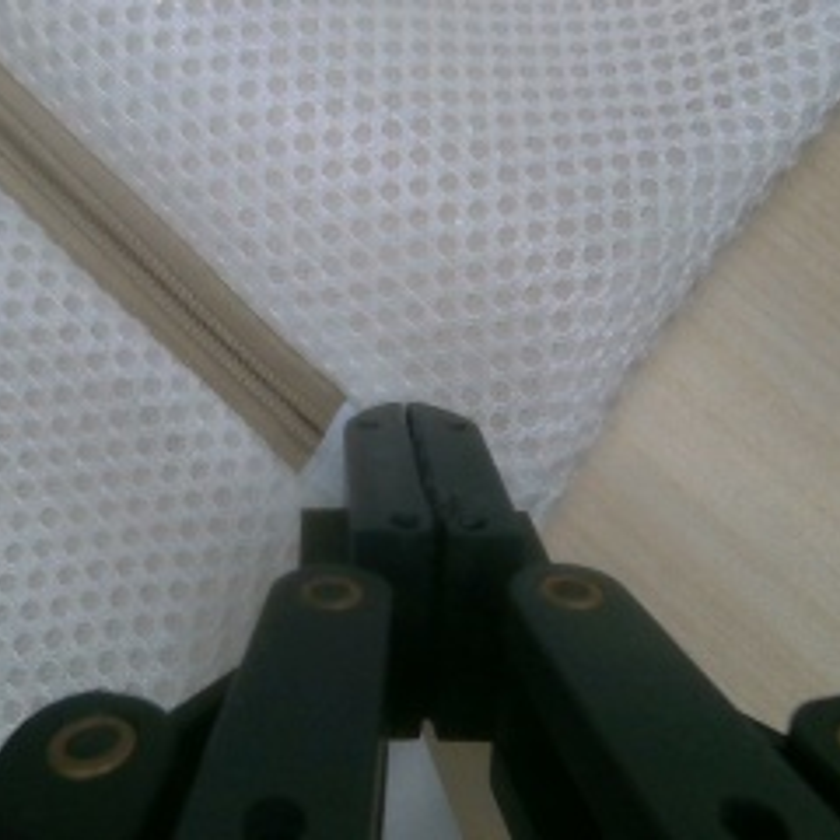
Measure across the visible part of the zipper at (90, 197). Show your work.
True size ~ 1.1 cm
Opposite edges: (54, 236), (115, 173)
Apparent size = sqrt((115 - 54)**2 + (236 - 173)**2) = 88 px
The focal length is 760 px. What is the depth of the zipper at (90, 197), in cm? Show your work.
Distance from the camera = focal length * true size / apparent size = 760 * 1.1 / 88 = 9.5 cm
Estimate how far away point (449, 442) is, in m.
0.084
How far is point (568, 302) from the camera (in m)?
0.094
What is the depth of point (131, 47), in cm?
10.0
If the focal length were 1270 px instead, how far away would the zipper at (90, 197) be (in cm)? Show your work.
Distance from the camera = focal length * true size / apparent size = 1270 * 1.1 / 88 = 15.9 cm
